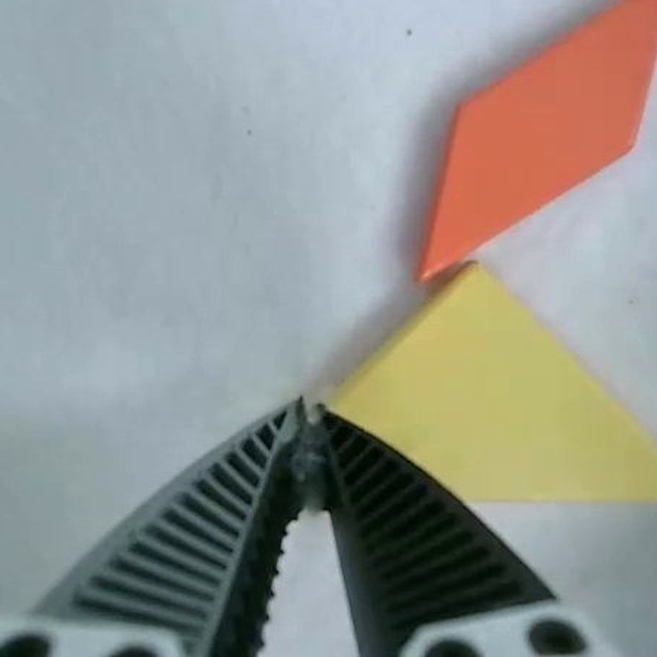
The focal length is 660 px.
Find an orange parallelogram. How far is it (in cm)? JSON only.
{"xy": [552, 120], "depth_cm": 12.4}
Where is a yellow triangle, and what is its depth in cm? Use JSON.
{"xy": [501, 411], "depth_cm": 12.9}
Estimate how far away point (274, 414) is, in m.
0.13
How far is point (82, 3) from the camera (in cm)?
13.1
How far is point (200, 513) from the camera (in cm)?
10.0
